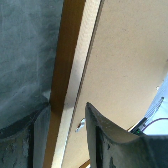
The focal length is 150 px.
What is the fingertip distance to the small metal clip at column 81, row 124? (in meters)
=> 0.062 m.
